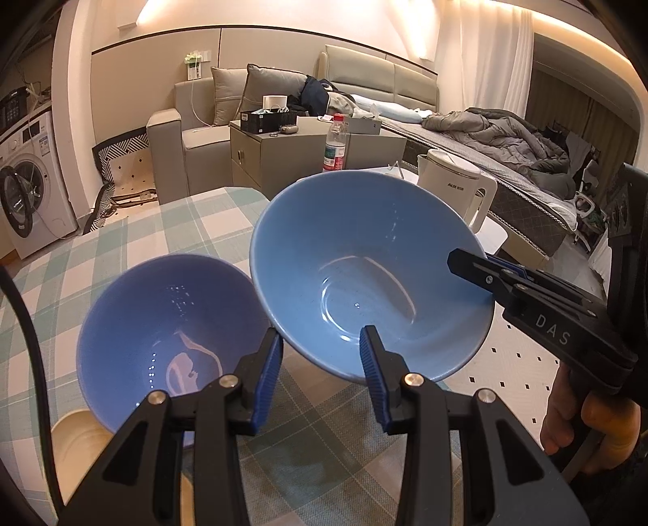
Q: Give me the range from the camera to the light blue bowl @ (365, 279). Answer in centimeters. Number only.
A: 21.4
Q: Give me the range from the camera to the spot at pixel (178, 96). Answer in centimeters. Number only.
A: 120.3
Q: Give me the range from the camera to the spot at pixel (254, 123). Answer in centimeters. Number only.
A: 70.0
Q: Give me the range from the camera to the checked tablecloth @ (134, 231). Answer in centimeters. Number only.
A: 36.2
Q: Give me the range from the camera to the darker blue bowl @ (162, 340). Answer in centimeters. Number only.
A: 19.8
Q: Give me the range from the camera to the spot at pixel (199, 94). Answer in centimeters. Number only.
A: 126.1
